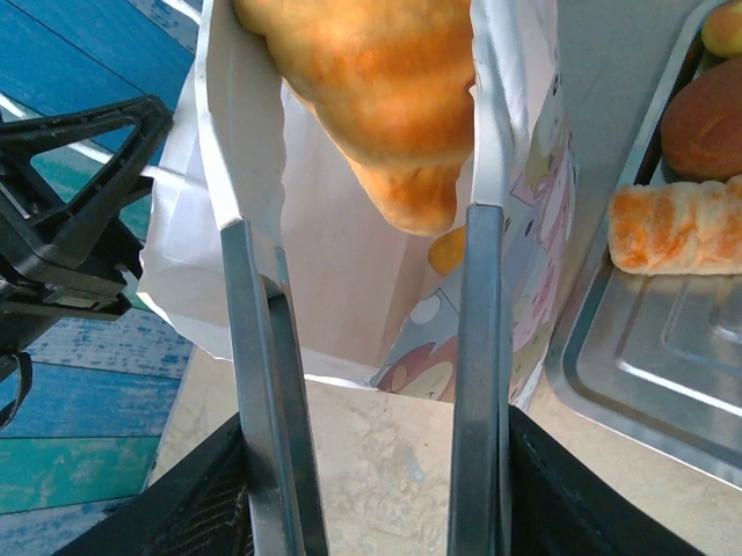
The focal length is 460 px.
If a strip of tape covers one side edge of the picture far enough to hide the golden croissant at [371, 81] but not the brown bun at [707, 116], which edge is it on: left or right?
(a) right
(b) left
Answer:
(b) left
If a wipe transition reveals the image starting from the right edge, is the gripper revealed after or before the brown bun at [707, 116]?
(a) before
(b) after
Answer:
(b) after
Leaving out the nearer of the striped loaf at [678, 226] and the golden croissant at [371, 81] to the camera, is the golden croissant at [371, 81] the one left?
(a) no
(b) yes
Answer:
(a) no
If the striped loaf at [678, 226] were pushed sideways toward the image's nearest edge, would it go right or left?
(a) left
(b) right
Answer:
(b) right
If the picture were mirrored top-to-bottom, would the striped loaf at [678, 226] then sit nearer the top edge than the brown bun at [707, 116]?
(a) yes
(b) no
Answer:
(a) yes
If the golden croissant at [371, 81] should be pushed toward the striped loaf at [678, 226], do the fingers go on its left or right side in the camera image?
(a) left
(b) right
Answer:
(a) left
